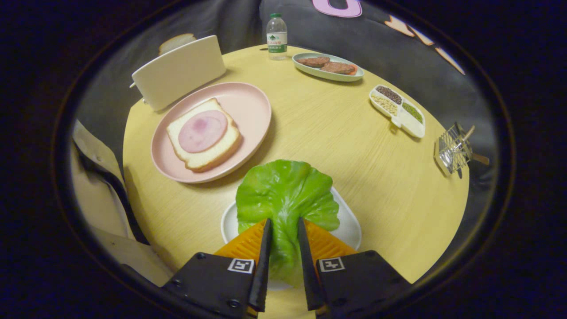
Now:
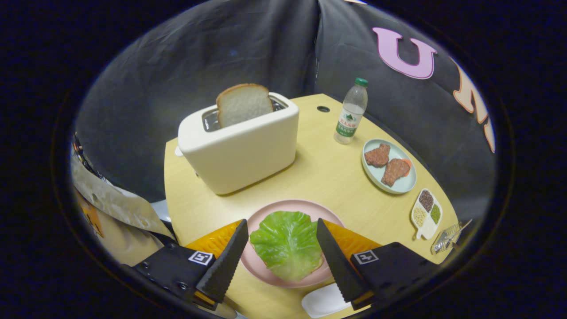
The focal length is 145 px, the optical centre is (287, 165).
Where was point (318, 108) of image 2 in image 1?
[260, 49]
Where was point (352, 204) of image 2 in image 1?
[282, 90]
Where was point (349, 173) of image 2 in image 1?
[280, 73]
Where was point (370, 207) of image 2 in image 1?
[306, 92]
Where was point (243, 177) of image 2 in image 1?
[178, 88]
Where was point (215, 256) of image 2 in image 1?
on the gripper
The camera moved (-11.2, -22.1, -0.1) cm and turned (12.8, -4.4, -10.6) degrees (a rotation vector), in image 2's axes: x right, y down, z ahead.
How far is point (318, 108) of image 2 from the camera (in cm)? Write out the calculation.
Same point in image 1: (260, 49)
Lens distortion: too large to triangulate
Estimated depth ≈ 57.0 cm
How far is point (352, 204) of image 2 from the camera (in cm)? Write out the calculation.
Same point in image 1: (282, 90)
Lens distortion: too large to triangulate
Estimated depth ≈ 30.7 cm
